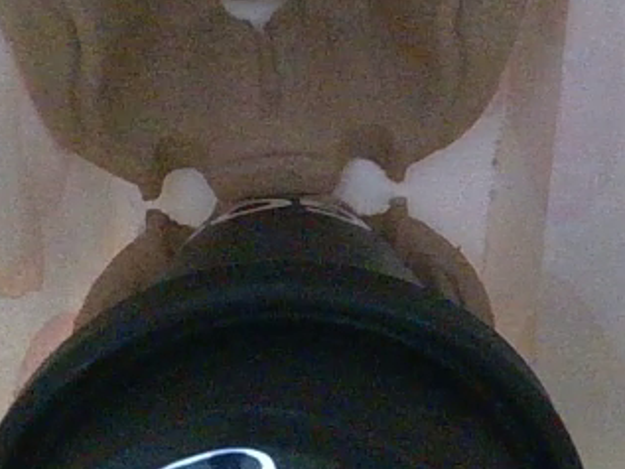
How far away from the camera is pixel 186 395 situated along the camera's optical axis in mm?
78

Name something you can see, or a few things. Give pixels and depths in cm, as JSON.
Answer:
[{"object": "pulp tray", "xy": [265, 12], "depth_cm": 13.9}]

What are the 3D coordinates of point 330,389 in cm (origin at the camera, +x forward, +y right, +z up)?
(7.9, 0.2, -1.6)

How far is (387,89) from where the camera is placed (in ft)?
0.457

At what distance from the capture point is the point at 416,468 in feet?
0.243

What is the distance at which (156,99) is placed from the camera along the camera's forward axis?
139 mm

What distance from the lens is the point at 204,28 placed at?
0.139 metres

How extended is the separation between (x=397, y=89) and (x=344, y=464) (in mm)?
82

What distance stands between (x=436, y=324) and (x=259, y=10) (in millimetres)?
76

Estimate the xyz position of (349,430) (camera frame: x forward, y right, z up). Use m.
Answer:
(0.075, 0.004, -0.019)

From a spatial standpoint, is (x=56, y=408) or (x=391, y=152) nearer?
(x=56, y=408)

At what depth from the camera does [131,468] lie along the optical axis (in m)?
0.076

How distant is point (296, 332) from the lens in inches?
3.42

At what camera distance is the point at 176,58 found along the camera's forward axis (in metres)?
0.139

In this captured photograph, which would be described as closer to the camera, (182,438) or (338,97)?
(182,438)

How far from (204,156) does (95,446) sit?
0.070 m
